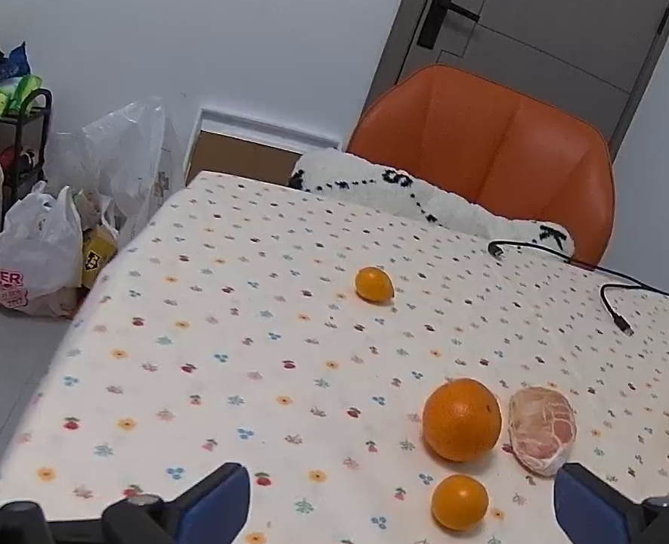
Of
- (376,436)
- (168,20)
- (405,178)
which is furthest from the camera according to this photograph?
(168,20)

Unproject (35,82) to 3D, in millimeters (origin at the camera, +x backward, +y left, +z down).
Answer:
(-1512, 940, -606)

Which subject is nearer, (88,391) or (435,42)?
(88,391)

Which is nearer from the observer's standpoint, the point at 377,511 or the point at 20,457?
the point at 20,457

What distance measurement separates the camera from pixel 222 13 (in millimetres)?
1569

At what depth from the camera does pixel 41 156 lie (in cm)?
161.2

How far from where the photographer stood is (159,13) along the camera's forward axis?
1552 millimetres

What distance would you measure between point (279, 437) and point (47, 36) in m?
1.793

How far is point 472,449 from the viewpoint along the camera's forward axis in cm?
25.8

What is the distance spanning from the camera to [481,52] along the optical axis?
1.646 meters

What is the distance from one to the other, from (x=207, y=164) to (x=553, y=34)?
3.826ft

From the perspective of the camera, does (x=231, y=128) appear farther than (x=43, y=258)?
Yes

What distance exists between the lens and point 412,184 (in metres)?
0.898

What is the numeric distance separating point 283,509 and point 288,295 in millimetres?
180

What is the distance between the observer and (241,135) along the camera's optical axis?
1679 millimetres

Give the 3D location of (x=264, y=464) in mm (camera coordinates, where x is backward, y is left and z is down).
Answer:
(-236, 32, 83)

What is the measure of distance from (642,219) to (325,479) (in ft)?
5.486

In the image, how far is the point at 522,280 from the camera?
21.05 inches

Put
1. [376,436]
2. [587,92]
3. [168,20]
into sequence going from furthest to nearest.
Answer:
[587,92]
[168,20]
[376,436]

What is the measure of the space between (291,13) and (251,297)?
1465 millimetres

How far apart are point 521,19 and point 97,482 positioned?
70.32 inches

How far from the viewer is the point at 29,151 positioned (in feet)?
5.167

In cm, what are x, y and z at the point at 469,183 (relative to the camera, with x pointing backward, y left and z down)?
(-99.4, -24.1, -16.3)
